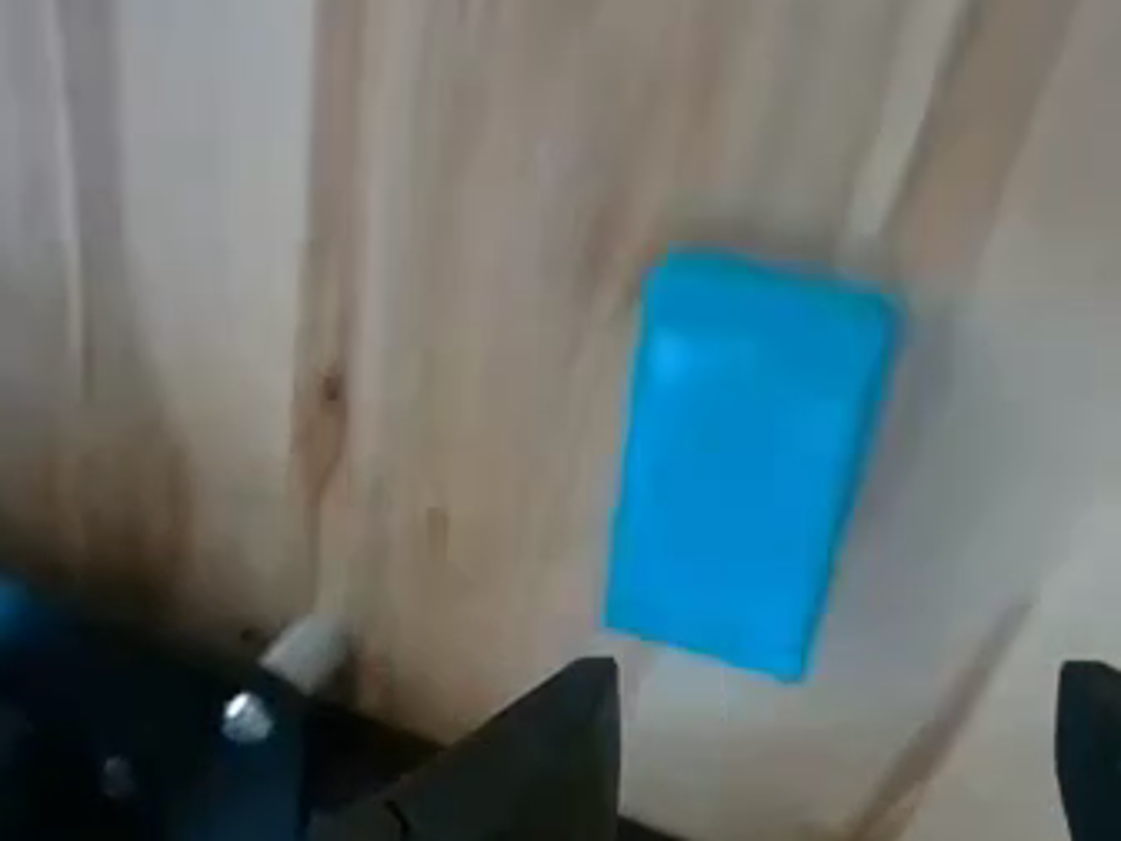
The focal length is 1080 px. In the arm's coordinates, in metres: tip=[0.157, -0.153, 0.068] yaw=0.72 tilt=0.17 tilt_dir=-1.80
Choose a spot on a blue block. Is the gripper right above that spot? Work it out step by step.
Blue block: at (749, 465)
Spot straight below the gripper: (852, 482)
Error right in the picture ≈ -0.016 m
Error up in the picture ≈ 0.002 m
Picture right, in the arm's axes = (cos(yaw), sin(yaw)) = (cos(0.72), sin(0.72)) = (0.752, 0.659)
Picture up, in the arm's axes = (-sin(yaw), cos(yaw)) = (-0.659, 0.752)
Move = error right × picture right + error up × picture up = -0.016 × (0.752, 0.659) + 0.002 × (-0.659, 0.752) = (-0.013, -0.009) m
New position = tip + move = (0.157, -0.153) + (-0.013, -0.009) = (0.144, -0.162) m
Distance to move = √((-0.013)² + (-0.009)²) = 0.016 m
Lined up (within 0.02 m)? 0.016 < 0.02, so yes
